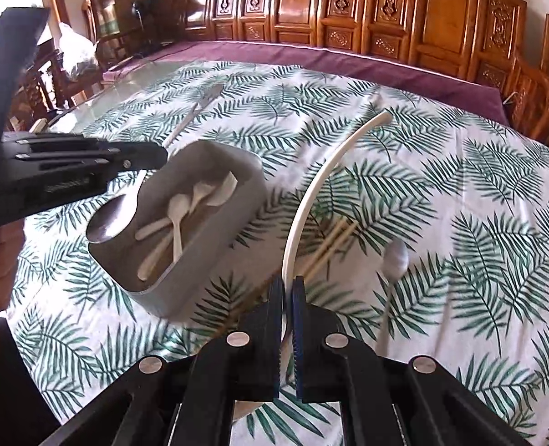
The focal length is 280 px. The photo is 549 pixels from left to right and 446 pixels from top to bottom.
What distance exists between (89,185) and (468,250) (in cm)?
35.9

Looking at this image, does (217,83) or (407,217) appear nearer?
(407,217)

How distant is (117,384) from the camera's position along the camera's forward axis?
0.191 feet

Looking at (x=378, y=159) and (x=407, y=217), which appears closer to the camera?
(x=407, y=217)

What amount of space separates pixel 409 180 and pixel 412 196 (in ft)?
0.100

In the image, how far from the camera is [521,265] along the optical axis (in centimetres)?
24.4

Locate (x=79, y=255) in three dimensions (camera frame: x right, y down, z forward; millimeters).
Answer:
(-272, 47, 320)

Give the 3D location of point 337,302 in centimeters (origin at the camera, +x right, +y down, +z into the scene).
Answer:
(6.0, 7.7, 25.6)

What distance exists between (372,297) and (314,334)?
19.2 centimetres

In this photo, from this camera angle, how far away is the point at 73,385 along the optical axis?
0.206m

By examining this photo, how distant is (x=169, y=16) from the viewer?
4.864 ft

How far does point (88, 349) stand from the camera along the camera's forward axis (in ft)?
0.773

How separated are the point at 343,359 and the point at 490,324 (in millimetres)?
255

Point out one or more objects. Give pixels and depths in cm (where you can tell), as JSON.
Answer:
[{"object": "tray", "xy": [193, 263], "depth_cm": 26.0}, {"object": "white spoon", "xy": [309, 197]}, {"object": "metal spoon", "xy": [111, 223]}]

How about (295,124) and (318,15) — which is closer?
(295,124)

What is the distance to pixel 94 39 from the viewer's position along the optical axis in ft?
4.319

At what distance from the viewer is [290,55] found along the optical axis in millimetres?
1050

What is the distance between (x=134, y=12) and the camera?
4.107 ft
